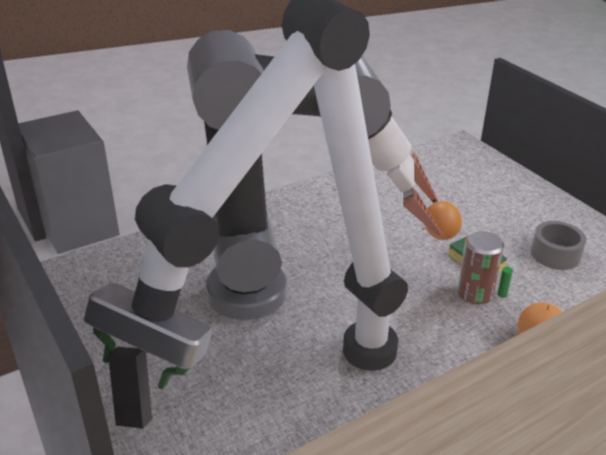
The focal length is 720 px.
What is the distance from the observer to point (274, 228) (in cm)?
145.7

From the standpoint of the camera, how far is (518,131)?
176.7cm

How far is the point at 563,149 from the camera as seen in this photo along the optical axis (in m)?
1.658

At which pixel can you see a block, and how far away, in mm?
(130, 387), 879 mm

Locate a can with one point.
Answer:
(480,267)

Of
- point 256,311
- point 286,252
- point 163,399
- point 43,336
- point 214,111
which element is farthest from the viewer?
point 286,252

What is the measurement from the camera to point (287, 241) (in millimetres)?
1422

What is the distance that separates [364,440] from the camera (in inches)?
11.96

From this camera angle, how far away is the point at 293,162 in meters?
2.944

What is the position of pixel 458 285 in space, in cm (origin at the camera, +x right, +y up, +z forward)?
(28.1, -10.5, 128.1)

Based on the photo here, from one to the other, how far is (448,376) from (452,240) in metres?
1.121

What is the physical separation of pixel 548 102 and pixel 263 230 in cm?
84.8

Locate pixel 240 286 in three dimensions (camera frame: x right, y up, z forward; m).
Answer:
(-0.104, -0.099, 1.202)

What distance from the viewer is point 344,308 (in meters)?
1.262

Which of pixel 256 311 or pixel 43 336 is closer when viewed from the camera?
pixel 43 336

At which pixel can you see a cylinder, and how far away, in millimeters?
(505, 282), 1266 millimeters

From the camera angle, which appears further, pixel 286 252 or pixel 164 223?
pixel 286 252

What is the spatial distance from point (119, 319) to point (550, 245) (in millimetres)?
849

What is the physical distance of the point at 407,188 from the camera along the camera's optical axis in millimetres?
1191

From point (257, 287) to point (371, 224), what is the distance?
0.312 meters
